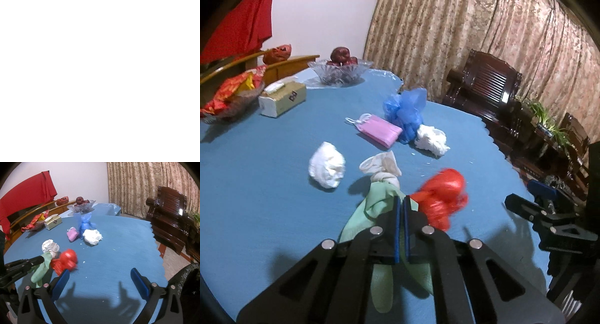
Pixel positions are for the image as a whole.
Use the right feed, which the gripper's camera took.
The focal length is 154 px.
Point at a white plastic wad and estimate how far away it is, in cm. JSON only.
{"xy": [431, 139], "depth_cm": 25.4}
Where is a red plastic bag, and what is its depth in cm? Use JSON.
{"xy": [443, 194], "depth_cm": 16.1}
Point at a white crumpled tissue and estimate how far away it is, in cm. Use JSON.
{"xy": [326, 168], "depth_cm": 15.8}
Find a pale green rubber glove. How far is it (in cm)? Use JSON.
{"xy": [375, 199], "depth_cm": 13.9}
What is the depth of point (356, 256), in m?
0.057
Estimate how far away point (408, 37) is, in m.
1.616
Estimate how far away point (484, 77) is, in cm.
140.0
